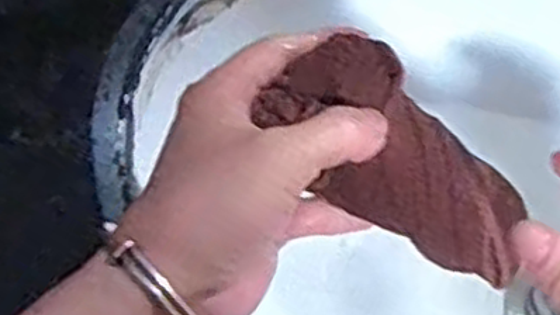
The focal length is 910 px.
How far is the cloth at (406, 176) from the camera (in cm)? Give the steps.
Opposite edges: (296, 56), (503, 288)
Physical size ~ 12.2 cm
Apparent size = sqrt((503 - 296)**2 + (288 - 56)**2) = 311 px
Depth = focal length * physical size / apparent size = 910 * 12.2 / 311 = 35.7 cm
